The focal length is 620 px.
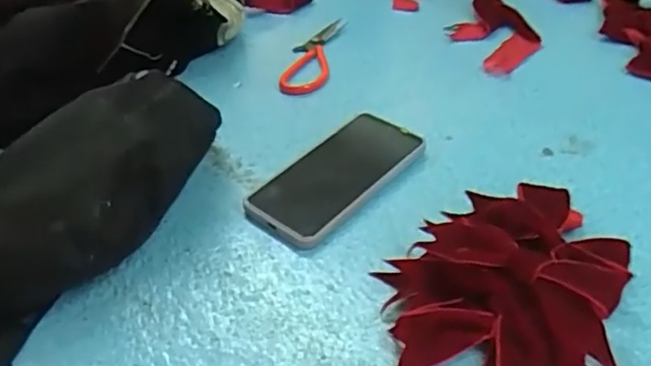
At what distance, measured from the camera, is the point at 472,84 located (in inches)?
25.41

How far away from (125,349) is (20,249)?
10.1cm

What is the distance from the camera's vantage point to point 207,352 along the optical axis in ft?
1.368

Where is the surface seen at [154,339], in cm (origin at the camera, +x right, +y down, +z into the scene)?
(-11.7, 10.7, 42.7)

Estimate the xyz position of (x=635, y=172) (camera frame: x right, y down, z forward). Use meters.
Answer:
(0.271, -0.009, 0.539)

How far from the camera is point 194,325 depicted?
43.4 cm

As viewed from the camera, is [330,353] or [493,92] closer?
[330,353]

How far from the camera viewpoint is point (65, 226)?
43.1cm

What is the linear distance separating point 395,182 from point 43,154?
0.276 meters

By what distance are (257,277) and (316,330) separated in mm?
65

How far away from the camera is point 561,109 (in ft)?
1.967

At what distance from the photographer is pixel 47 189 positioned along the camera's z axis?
1.412ft

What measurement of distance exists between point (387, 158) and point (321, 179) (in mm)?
60

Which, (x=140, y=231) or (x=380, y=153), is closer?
(x=140, y=231)

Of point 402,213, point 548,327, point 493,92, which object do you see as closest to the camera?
point 548,327

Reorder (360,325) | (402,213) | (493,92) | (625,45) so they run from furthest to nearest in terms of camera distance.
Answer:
1. (625,45)
2. (493,92)
3. (402,213)
4. (360,325)

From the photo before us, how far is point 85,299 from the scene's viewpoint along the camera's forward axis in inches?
17.85

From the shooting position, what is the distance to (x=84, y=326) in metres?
0.439

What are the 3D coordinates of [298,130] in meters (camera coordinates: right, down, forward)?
(-0.026, -0.050, 0.592)

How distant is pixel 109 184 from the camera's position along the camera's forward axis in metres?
0.439

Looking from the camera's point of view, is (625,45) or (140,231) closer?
(140,231)

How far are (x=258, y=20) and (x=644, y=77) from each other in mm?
445

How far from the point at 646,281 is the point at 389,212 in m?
0.197
